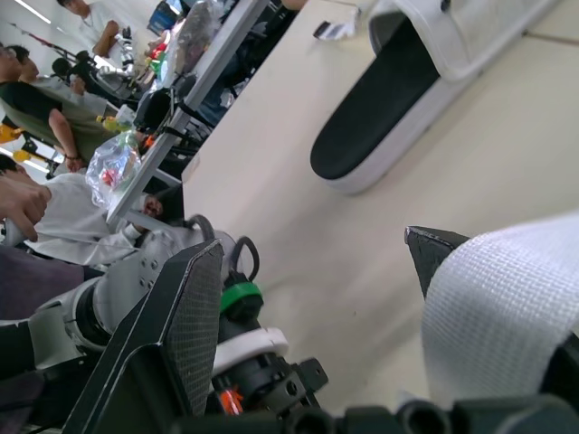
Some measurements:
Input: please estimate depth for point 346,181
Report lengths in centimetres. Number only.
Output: 27.0
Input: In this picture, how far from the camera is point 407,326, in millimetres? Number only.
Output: 199
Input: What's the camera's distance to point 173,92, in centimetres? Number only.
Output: 121.4
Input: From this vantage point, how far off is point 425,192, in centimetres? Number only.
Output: 23.5
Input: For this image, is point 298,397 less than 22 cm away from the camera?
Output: Yes
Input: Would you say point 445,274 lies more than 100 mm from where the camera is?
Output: No
